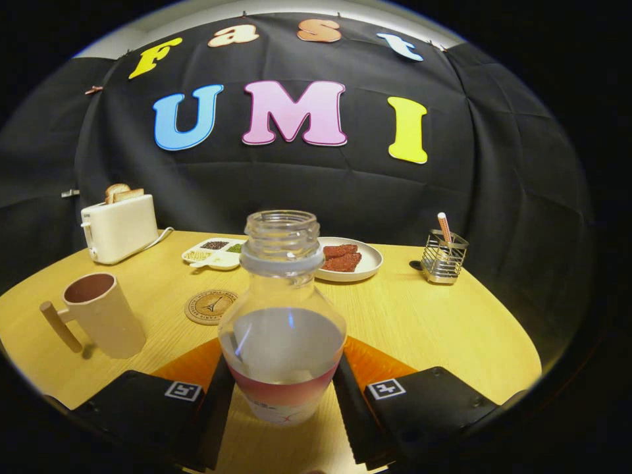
What depth would a depth sensor at the camera report for point <430, 218>? (Unit: mm) Just the number. 710
What depth would a depth sensor at the camera report for point <428, 320>? (Unit: mm) Just the number. 273
What depth would a depth sensor at the camera report for point <388, 255>? (Unit: mm) Just the number. 526
What depth would a depth sensor at the camera report for point <245, 328>? (Unit: mm) Just the number. 82
What depth would a depth sensor at the camera report for point <201, 341>? (Unit: mm) Just the number. 194
